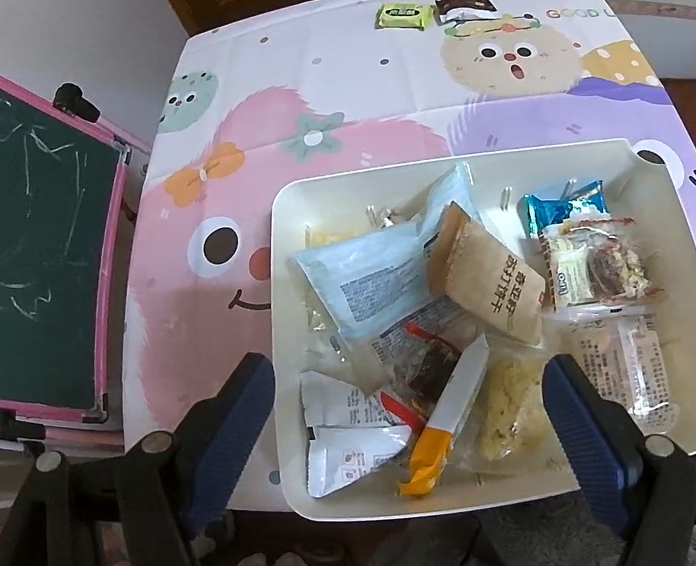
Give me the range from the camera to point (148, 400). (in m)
Looks like 0.389 m.
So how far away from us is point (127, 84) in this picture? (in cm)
I'd estimate 113.7 cm.
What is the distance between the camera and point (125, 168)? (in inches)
Around 27.6 in.
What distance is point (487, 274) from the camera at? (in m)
About 0.282 m.
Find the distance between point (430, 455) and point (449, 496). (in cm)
About 4.7 cm.
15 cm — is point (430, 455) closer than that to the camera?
no
